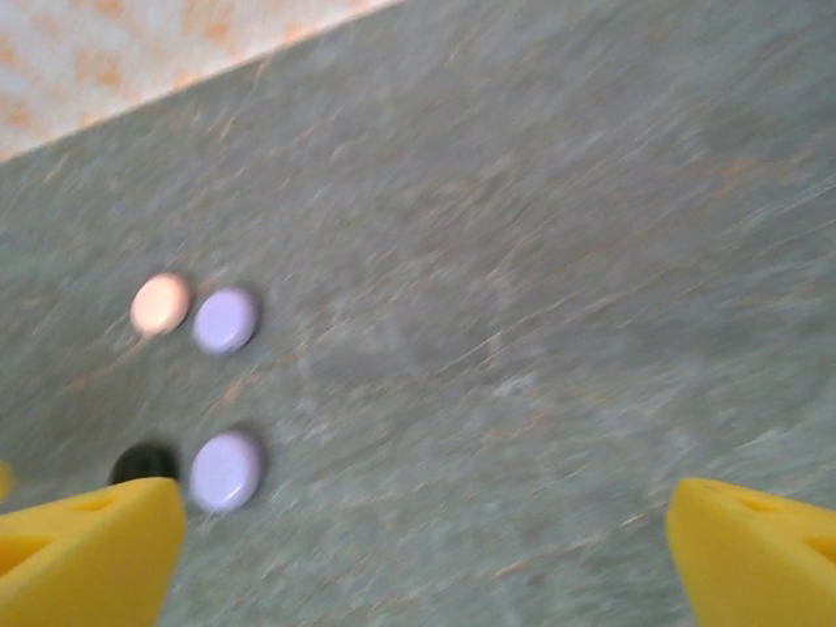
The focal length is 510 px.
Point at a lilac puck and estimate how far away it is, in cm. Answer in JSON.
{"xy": [227, 314], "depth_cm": 37.3}
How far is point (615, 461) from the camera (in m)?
0.268
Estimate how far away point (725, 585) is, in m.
0.077
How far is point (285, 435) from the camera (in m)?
0.343
